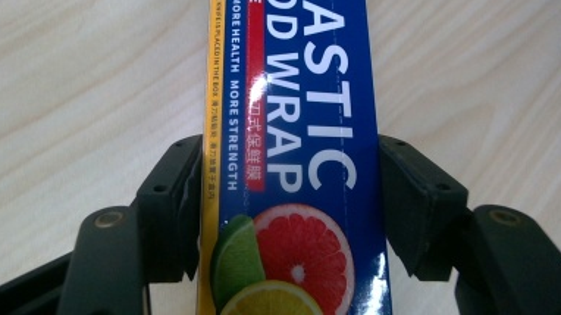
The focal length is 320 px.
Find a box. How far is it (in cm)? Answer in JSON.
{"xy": [294, 253], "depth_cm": 8.1}
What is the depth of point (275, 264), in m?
0.080
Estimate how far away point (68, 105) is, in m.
0.137
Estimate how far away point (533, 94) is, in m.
0.168
